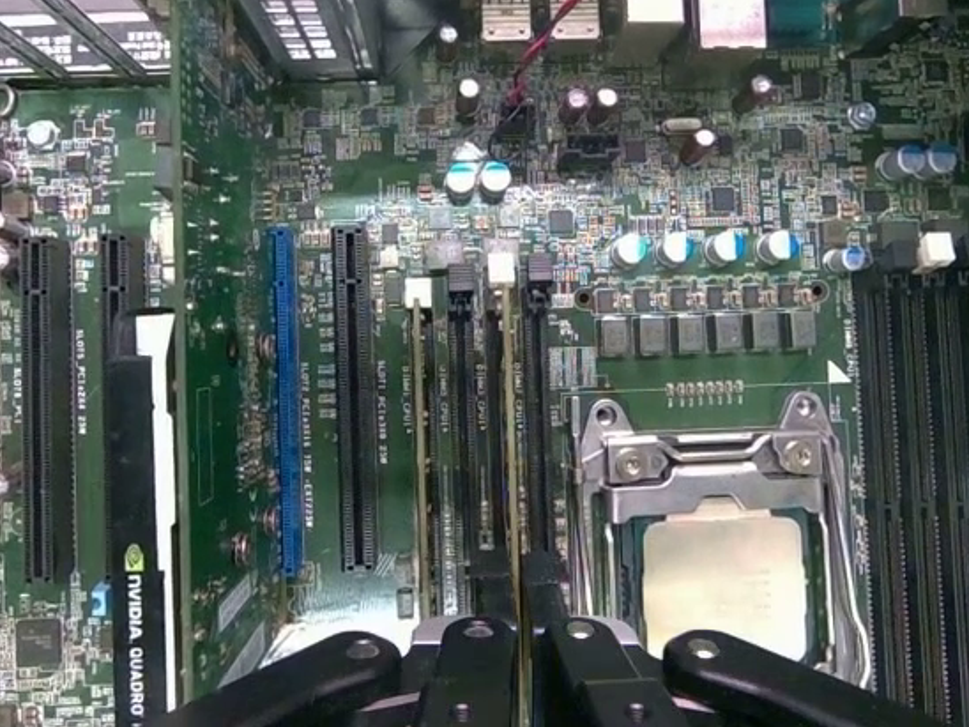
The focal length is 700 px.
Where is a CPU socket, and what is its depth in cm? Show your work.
Position in the image: (711, 542)
Edges: (572, 547), (850, 537)
Span in pixels = √((850 - 572)² + (547 - 537)²) = 278 px
True span ≈ 7.6 cm
Depth = focal length · true span / span in pixels = 700 · 7.6 / 278 = 19.1 cm
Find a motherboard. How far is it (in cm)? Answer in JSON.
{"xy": [651, 181], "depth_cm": 19.7}
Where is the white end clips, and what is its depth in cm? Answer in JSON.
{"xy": [503, 267], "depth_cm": 17.6}
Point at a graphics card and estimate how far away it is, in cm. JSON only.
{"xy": [137, 552], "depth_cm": 12.0}
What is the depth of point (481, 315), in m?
0.191
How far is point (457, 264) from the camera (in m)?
0.176
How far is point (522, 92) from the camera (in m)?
0.176
